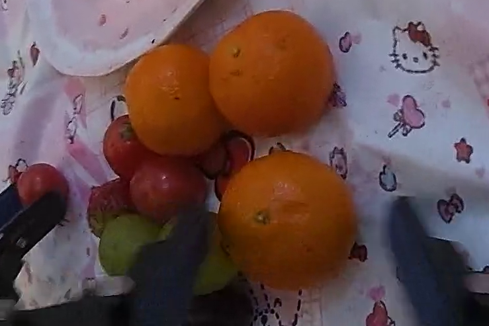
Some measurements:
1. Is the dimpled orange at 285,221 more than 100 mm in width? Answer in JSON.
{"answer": false}
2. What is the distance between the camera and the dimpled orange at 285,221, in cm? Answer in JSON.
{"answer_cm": 10.8}
